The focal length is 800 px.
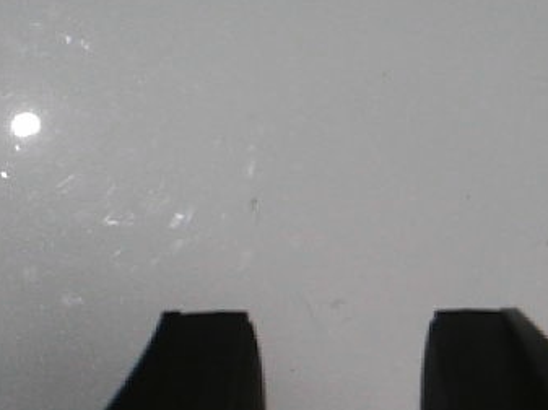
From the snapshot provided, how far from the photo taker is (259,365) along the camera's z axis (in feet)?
0.37

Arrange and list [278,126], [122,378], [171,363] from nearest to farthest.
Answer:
[171,363]
[122,378]
[278,126]

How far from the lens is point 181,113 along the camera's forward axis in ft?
1.33

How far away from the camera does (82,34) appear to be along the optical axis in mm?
423

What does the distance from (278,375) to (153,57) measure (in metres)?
0.18

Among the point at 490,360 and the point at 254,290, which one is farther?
the point at 254,290

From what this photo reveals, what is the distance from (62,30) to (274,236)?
0.522 ft

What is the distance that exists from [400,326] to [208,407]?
28.5 cm

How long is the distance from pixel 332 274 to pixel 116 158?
0.12m

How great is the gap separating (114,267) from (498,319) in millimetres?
280

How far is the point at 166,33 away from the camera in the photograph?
427mm

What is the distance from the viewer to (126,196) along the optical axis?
384 millimetres

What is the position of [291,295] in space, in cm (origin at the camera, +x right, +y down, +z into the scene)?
(0.8, 4.1, 36.9)

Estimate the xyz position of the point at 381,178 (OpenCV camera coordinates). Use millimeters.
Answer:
(54, -13, 399)

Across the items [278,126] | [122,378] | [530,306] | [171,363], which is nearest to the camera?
[171,363]

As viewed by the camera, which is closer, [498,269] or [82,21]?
[498,269]

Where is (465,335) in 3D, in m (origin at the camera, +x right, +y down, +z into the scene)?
(0.025, 0.017, 0.106)

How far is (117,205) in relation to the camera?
382 millimetres

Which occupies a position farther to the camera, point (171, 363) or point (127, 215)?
point (127, 215)

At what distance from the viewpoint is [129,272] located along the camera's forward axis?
0.37 m

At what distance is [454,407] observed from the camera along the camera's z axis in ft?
0.31

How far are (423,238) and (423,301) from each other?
0.105ft

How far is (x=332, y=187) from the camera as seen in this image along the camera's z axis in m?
0.39
